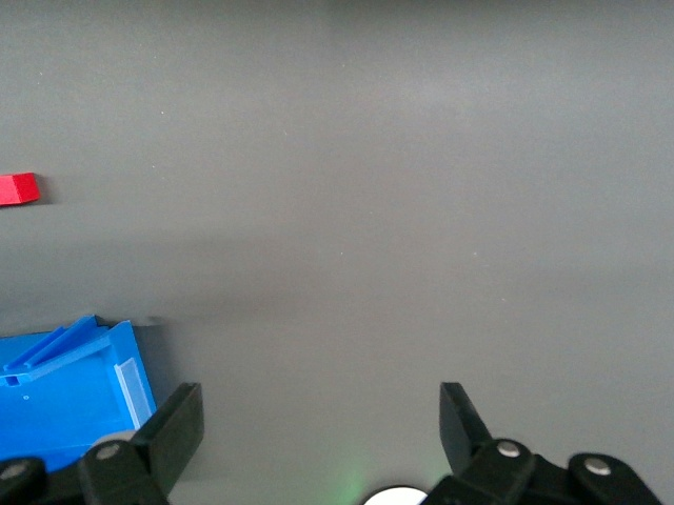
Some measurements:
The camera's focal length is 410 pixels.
Give me the range from the camera to the spot at pixel 266,137. [millimetres] Answer in JSON.
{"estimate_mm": 525}
Point to the red cube, then give the depth in millimetres. Answer in JSON.
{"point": [18, 188], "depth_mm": 503}
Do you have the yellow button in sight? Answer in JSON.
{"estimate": false}
